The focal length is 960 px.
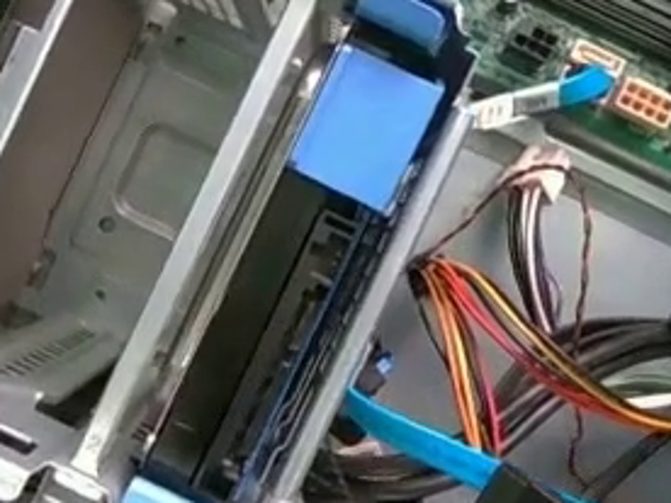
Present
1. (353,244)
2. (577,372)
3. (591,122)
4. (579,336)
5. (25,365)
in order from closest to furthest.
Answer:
(353,244) → (25,365) → (577,372) → (579,336) → (591,122)

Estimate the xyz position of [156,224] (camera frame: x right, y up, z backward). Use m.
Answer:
(-0.064, 0.010, -0.339)

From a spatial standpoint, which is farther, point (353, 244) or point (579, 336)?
point (579, 336)

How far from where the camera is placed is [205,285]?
0.638 ft

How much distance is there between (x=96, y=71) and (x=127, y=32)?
0.072 feet

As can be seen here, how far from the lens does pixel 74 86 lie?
0.951ft

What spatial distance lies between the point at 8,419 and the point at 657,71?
23.6cm

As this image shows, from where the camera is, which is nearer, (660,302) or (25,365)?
(25,365)

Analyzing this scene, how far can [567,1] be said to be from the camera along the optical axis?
319mm

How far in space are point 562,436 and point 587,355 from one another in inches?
2.59

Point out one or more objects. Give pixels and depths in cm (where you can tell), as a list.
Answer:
- disk (385, 117): 18.5 cm
- blue data cable (436, 460)
- steel cage (164, 117): 33.8 cm

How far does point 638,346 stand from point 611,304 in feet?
0.179

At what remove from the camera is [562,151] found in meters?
0.329

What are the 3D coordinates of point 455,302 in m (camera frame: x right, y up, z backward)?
(0.035, -0.015, -0.287)

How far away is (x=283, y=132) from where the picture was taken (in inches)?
7.58

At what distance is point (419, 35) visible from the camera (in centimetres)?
17.9

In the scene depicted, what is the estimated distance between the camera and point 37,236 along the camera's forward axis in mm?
325

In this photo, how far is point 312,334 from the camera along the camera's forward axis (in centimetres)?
19.3
